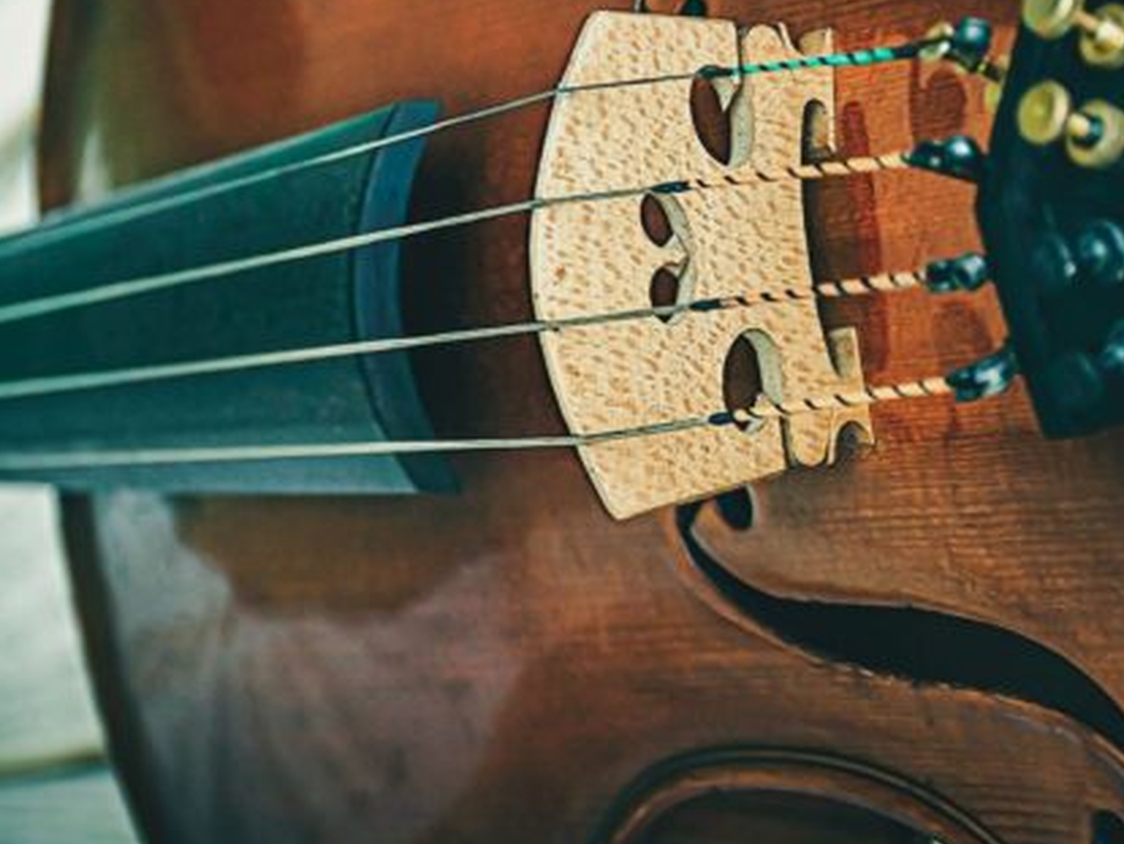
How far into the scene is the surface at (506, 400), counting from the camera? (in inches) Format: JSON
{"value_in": 10.4}
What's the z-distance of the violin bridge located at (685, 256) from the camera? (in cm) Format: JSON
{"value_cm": 24.2}
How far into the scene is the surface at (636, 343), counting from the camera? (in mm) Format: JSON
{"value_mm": 244}
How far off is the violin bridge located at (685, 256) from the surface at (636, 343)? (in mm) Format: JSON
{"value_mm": 9}
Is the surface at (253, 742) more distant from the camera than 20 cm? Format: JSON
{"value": true}
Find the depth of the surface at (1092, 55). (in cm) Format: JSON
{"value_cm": 21.4}
